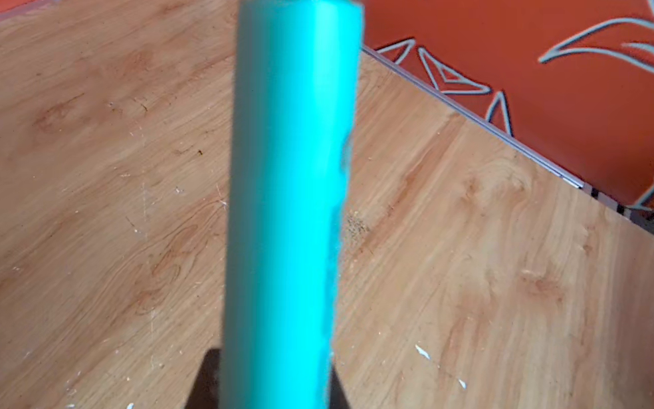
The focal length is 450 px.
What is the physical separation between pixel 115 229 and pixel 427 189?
30.8 cm

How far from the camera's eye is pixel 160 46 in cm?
48.4

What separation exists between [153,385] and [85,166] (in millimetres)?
183

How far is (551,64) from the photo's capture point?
58.4 cm

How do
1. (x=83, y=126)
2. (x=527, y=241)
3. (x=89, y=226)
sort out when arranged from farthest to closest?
(x=527, y=241) → (x=83, y=126) → (x=89, y=226)

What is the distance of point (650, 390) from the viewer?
1.453ft

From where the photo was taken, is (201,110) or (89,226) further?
(201,110)

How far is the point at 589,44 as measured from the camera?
1.808ft

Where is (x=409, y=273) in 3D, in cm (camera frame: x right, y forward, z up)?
(6.9, 42.8, -5.2)

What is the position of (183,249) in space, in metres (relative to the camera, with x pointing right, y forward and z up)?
(-0.119, 0.367, -0.033)

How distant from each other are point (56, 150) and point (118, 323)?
0.534ft

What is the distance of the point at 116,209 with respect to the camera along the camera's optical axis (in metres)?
0.363

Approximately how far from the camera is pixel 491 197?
1.687 ft

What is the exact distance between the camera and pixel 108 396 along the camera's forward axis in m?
0.298

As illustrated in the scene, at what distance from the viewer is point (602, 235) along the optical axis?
0.532 meters

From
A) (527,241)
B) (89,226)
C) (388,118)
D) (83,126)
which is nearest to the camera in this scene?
(89,226)

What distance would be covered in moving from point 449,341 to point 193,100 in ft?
1.036

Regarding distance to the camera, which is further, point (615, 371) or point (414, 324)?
point (615, 371)

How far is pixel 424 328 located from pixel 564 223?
0.724ft

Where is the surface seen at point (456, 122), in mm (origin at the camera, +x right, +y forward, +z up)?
(155, 571, 98)

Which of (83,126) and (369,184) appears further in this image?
(369,184)

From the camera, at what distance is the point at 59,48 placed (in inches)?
17.09

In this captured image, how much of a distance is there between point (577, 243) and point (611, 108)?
0.183m
